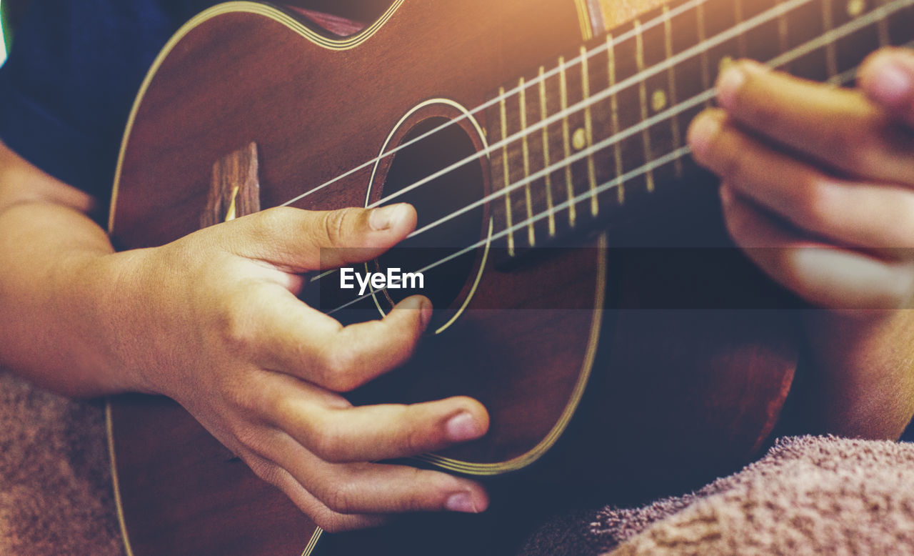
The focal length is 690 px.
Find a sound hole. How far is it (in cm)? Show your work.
Position in the image: (434, 210)
Edges: (436, 320), (438, 117)
Size in the image = √((438 - 436)² + (320 - 117)²) = 203 px
True size ≈ 5.7 cm
Distance = focal length · true size / size in the image = 690 · 5.7 / 203 = 19.4 cm
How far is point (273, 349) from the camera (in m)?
0.188
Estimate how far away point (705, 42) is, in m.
0.141
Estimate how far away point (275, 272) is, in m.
0.212
